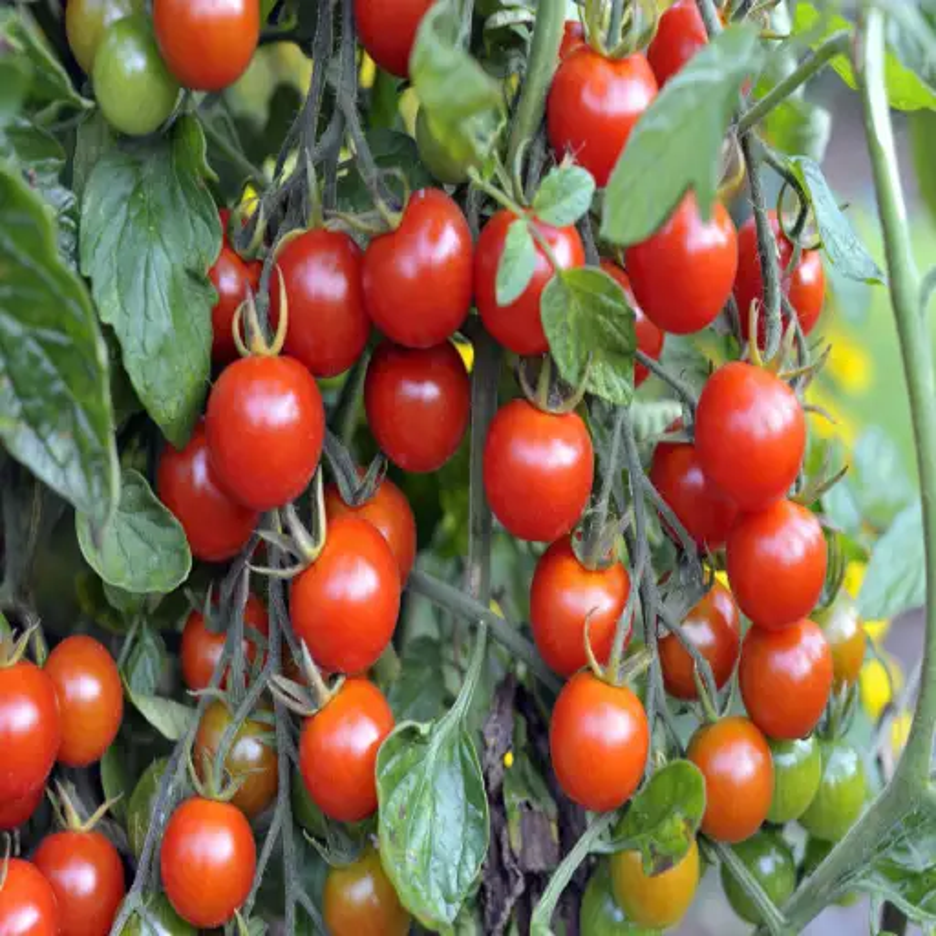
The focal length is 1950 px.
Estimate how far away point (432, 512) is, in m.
0.585
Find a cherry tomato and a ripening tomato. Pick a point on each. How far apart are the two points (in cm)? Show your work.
Cherry tomato: pixel (421, 273), depth ≈ 43.7 cm
Ripening tomato: pixel (348, 598), depth ≈ 45.1 cm
Offset in the image plane ≈ 7.6 cm
Depth offset = 45.1 − 43.7 = 1.4 cm
Straight-line distance = √(offset in the image plane² + depth offset²) = √(7.6² + 1.4²) = 7.7 cm
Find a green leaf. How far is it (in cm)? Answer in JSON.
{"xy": [154, 267], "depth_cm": 46.0}
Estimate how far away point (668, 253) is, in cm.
43.7
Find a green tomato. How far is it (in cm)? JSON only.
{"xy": [134, 79], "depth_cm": 44.8}
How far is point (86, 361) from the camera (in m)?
0.400
